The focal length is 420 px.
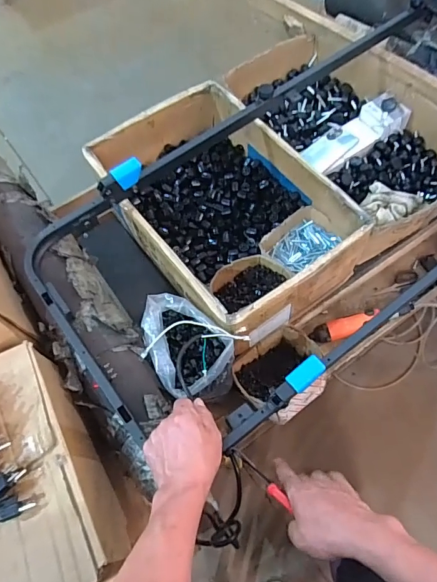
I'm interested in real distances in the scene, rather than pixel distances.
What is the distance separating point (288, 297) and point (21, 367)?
439mm

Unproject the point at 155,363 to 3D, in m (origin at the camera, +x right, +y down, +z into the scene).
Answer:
(-0.104, 0.120, 0.682)

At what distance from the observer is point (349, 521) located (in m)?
0.437

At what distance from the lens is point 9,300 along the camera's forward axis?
0.703 meters

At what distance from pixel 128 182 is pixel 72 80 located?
1.612m

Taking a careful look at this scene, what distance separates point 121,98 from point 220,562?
1.994 m

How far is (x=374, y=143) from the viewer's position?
994 millimetres

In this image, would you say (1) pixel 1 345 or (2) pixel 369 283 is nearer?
(1) pixel 1 345

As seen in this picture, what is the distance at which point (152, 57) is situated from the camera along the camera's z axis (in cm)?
206.8

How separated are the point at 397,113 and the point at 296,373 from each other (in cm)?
73.6

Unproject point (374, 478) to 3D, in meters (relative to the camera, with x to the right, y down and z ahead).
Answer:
(0.533, 0.642, 1.363)

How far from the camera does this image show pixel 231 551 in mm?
1224

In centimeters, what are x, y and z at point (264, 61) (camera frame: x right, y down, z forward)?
(11.9, -57.8, 109.2)

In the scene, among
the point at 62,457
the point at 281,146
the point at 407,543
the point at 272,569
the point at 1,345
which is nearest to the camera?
the point at 407,543

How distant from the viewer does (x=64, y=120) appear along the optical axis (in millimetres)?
2023

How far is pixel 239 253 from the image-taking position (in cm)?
90.1

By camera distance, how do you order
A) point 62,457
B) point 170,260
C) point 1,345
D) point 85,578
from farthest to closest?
point 170,260
point 1,345
point 62,457
point 85,578

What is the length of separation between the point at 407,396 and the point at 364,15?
1.169m

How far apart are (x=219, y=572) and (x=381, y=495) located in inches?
23.29

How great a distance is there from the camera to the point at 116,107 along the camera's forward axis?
207.4 centimetres

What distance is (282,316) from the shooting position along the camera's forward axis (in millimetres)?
791

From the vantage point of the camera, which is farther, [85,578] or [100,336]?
[100,336]

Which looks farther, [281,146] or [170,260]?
[281,146]
